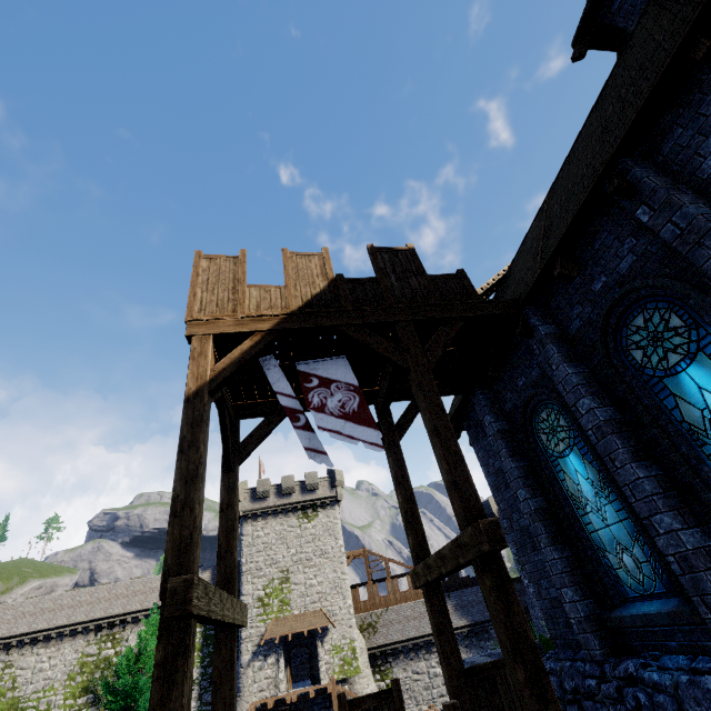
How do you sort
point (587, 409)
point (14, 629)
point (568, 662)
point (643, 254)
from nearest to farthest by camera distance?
1. point (643, 254)
2. point (587, 409)
3. point (568, 662)
4. point (14, 629)

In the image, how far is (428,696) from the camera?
30.0 m

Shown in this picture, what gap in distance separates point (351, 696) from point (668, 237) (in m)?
35.8

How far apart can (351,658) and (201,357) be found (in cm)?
3488

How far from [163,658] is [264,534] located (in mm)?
35278

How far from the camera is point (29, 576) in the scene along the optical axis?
65062 mm

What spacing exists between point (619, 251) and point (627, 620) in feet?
20.4

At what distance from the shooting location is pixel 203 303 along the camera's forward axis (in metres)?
7.00

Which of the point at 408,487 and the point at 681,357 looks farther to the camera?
the point at 408,487

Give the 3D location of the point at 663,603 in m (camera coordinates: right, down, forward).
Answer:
(4.80, 3.86, 5.53)

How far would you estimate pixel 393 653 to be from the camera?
31.9 metres

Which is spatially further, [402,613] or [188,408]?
[402,613]

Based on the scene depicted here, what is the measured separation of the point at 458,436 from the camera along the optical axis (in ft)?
35.6

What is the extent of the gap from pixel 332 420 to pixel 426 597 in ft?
12.8

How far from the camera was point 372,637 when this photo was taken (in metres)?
32.4

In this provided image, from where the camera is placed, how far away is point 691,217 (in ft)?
14.3

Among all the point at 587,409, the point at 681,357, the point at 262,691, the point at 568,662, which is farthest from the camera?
the point at 262,691

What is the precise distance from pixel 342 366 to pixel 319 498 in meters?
33.4

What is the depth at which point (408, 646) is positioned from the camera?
32062 mm

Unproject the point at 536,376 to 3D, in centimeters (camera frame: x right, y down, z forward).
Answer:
(406, 46, 800)

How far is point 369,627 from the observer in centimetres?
3291

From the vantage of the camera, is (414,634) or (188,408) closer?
(188,408)

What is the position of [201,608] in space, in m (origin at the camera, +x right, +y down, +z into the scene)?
(-1.68, 2.75, 3.88)
